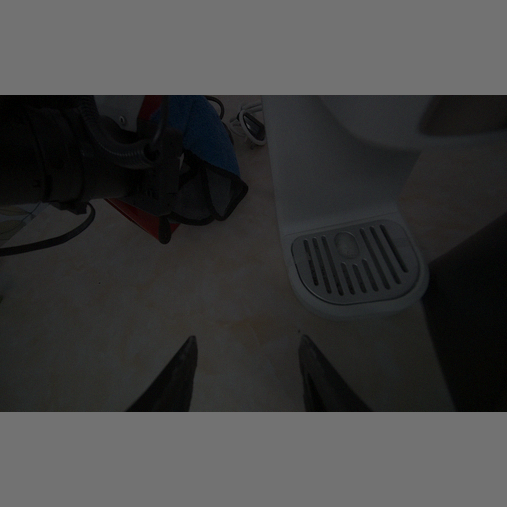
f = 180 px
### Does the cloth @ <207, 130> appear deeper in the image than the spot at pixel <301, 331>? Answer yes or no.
Yes.

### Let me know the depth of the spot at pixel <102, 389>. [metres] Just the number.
0.194

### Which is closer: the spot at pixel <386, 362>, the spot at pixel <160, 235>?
spot at pixel <386, 362>

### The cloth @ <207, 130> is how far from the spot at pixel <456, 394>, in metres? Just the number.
0.298

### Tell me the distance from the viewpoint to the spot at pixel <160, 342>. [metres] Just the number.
0.202

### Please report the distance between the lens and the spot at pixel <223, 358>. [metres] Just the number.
0.176

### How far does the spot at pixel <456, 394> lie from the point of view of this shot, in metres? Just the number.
0.125

